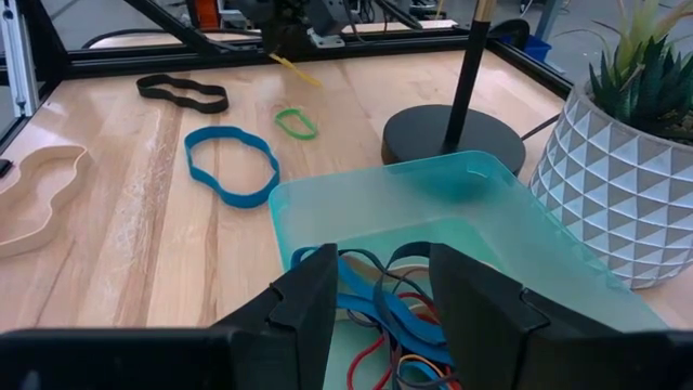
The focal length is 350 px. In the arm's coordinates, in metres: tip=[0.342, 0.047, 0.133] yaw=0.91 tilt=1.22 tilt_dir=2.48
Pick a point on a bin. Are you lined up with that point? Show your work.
Bin: at (455, 200)
Where the gripper would land if lowered vertically: below the image
Error right in the image ≈ 0.090 m
Error up in the image ≈ 0.183 m
Image right, in the arm's axes = (cos(yaw), sin(yaw)) = (cos(0.91), sin(0.91)) = (0.614, 0.790)
Image up, in the arm's axes = (-sin(yaw), cos(yaw)) = (-0.790, 0.614)
Move = error right × image right + error up × image up = 0.090 × (0.614, 0.790) + 0.183 × (-0.790, 0.614) = (-0.089, 0.183) m
Goal = tip + move = (0.342, 0.047) + (-0.089, 0.183) = (0.253, 0.230) m
Length of the move = √((-0.089)² + 0.183²) = 0.203 m
Lined up (within 0.02 m)? 0.203 ≥ 0.02, so no
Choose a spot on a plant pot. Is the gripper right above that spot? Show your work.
Plant pot: at (606, 184)
Where the gripper would land if lowered vertically: below the image
Error right in the image ≈ 0.160 m
Error up in the image ≈ 0.112 m
Image right, in the arm's axes = (cos(yaw), sin(yaw)) = (cos(0.91), sin(0.91)) = (0.614, 0.790)
Image up, in the arm's axes = (-sin(yaw), cos(yaw)) = (-0.790, 0.614)
Move = error right × image right + error up × image up = 0.160 × (0.614, 0.790) + 0.112 × (-0.790, 0.614) = (0.010, 0.195) m
Goal = tip + move = (0.342, 0.047) + (0.010, 0.195) = (0.352, 0.242) m
Length of the move = √(0.010² + 0.195²) = 0.195 m
Lined up (within 0.02 m)? 0.195 ≥ 0.02, so no
